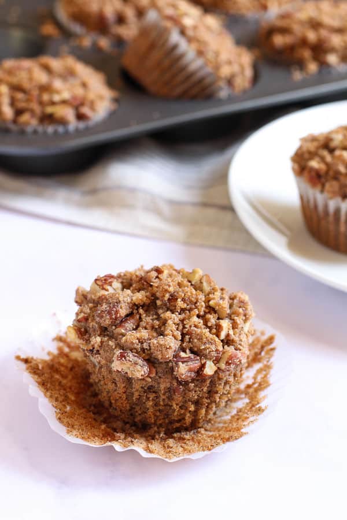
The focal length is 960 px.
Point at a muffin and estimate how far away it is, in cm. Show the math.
Pixel: (163, 344)
Opposite edges: (76, 313), (241, 374)
Apparent size = sqrt((241 - 76)^2 + (374 - 313)^2) = 176 px
Physical size: about 6.8 cm
Distance from the camera = focal length * physical size / apparent size = 960 * 6.8 / 176 = 37.1 cm
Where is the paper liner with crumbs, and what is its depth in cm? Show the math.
Pixel: (110, 430)
Opposite edges: (44, 395), (262, 412)
Apparent size = sqrt((262 - 44)^2 + (412 - 395)^2) = 219 px
Physical size: about 8.9 cm
Distance from the camera = focal length * physical size / apparent size = 960 * 8.9 / 219 = 39.0 cm
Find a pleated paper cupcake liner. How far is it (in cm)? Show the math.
Pixel: (161, 444)
Opposite edges: (24, 382), (276, 403)
Apparent size = sqrt((276 - 24)^2 + (403 - 382)^2) = 253 px
Physical size: about 10.5 cm
Distance from the camera = focal length * physical size / apparent size = 960 * 10.5 / 253 = 39.8 cm
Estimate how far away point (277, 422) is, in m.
0.406
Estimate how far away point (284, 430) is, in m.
0.402
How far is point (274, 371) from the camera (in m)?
0.406
